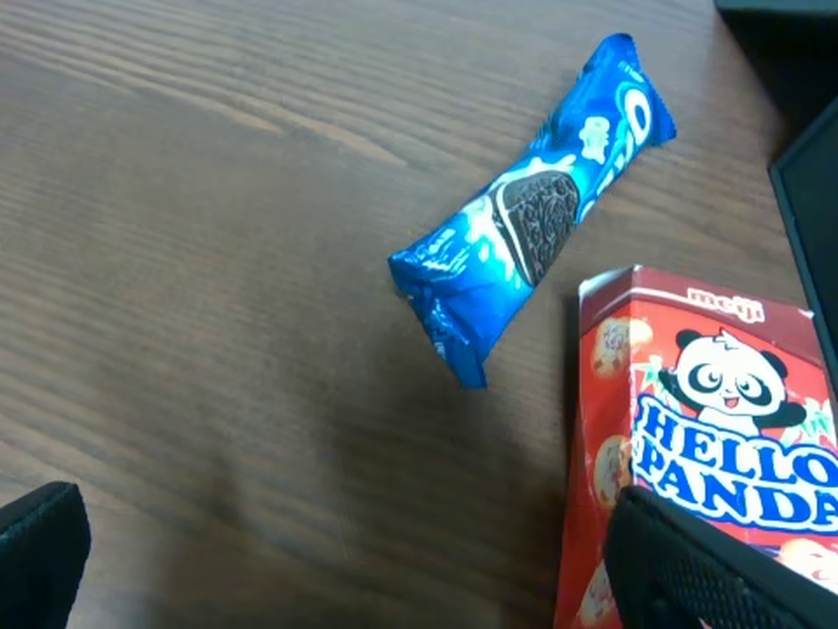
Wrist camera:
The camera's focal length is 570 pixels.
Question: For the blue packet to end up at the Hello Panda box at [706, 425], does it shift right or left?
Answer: right

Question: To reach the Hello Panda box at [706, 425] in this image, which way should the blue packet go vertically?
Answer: down

